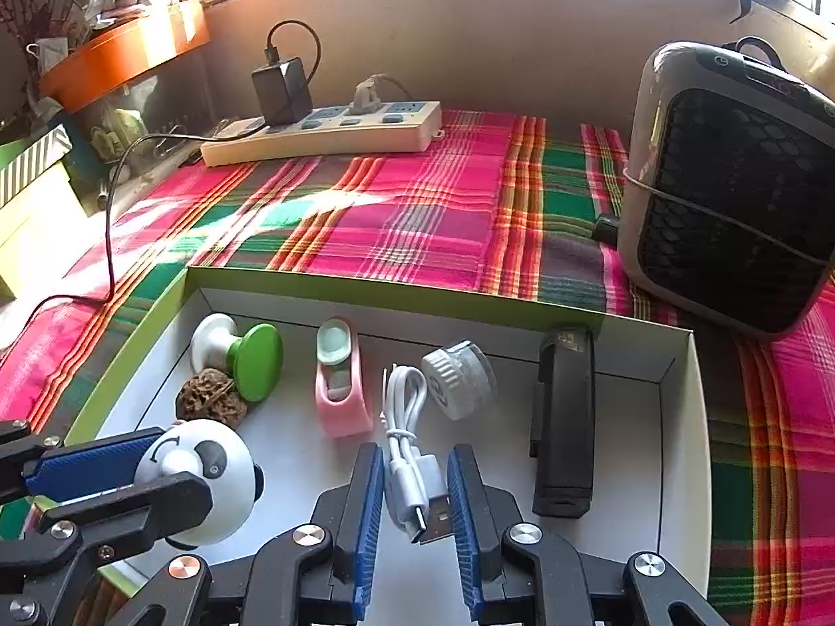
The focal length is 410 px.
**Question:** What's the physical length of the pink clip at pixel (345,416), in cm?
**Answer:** 4.8cm.

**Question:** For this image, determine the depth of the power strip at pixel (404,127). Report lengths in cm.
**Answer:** 30.3cm.

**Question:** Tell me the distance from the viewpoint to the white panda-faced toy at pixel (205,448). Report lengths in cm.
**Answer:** 11.7cm.

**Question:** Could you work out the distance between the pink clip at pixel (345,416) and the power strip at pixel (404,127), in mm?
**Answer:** 261mm.

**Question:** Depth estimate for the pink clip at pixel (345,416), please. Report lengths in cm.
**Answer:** 14.8cm.

